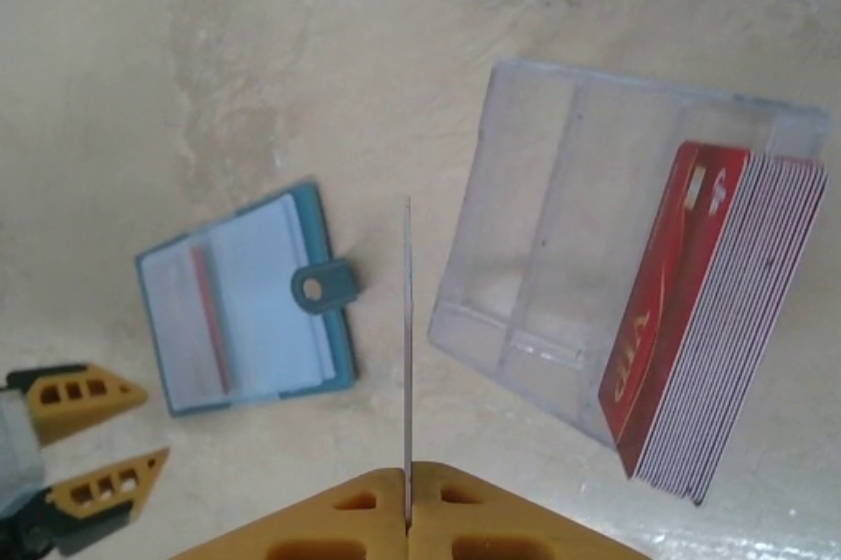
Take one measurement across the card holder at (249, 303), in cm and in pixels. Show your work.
Physical size ≈ 10.3 cm
Edge pixels: (234, 214), (275, 399)
Size in pixels = √((275 - 234)² + (399 - 214)²) = 189 px
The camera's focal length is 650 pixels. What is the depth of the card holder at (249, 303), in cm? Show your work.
Depth = focal length × physical size / size in pixels = 650 × 10.3 / 189 = 35.4 cm
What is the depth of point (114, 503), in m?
0.315
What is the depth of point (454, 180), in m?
0.279
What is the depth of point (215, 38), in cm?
35.8
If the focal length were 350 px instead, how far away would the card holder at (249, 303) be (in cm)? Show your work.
Depth = focal length × physical size / size in pixels = 350 × 10.3 / 189 = 19.1 cm
